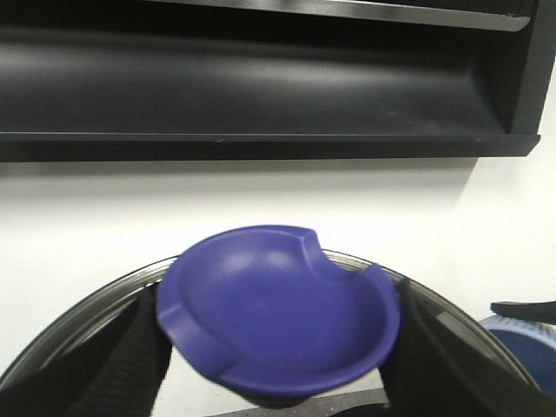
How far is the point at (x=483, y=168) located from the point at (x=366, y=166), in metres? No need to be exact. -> 0.15 metres.
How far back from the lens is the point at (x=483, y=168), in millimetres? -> 508 millimetres.
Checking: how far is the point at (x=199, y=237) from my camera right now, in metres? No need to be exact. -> 0.43 metres.
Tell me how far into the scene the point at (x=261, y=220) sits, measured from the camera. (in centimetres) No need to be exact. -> 45 centimetres.
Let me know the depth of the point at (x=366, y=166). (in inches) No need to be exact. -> 18 inches.
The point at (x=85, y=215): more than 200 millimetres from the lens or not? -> Yes.
